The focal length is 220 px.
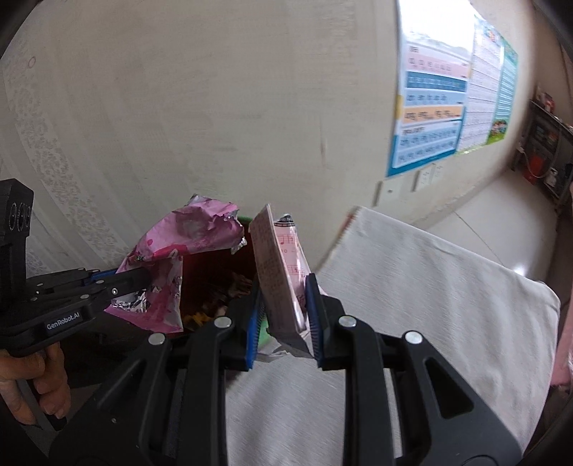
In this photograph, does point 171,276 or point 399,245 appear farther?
point 399,245

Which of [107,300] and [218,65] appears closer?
[107,300]

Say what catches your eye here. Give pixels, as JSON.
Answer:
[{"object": "pale pink carton", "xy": [283, 265]}]

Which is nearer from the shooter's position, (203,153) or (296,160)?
(203,153)

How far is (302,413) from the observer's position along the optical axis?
0.181 metres

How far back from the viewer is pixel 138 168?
0.285m

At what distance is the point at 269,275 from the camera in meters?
0.101

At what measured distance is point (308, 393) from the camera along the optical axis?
198 millimetres

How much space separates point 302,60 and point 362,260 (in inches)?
12.72

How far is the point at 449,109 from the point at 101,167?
84.4 centimetres

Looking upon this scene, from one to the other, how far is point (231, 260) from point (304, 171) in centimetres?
23.3

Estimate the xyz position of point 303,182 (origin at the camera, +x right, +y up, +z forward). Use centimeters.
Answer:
(3.7, 8.7, 44.1)

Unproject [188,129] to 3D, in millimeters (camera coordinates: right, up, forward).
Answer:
(-144, 142, 284)

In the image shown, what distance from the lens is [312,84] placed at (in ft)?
1.003

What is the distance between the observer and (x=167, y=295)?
0.161 meters

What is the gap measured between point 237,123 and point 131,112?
0.168 m

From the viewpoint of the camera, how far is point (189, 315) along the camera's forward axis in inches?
15.19

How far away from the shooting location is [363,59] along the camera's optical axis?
29.6 cm
